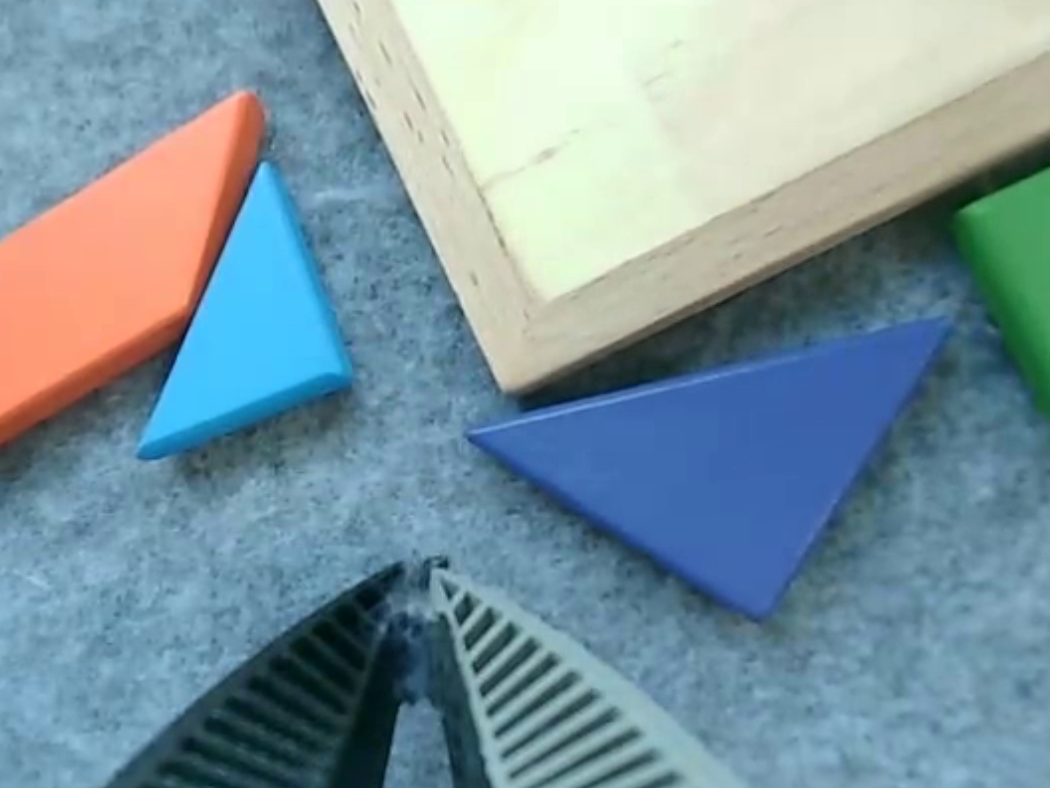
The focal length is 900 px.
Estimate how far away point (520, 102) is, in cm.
13.3
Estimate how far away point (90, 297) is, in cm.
13.6
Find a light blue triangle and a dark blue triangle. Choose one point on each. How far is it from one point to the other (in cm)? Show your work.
Light blue triangle: at (249, 323), depth ≈ 13.2 cm
Dark blue triangle: at (722, 462), depth ≈ 11.9 cm
Offset in the image plane ≈ 6.9 cm
Depth offset = 13.2 − 11.9 = 1.3 cm
Distance = √(offset in the image plane² + depth offset²) = √(6.9² + 1.3²) = 7.0 cm
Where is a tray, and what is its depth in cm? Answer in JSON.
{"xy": [663, 136], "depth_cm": 12.9}
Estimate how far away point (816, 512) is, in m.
0.117
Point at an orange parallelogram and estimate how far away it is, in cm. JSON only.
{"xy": [96, 273], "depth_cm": 13.6}
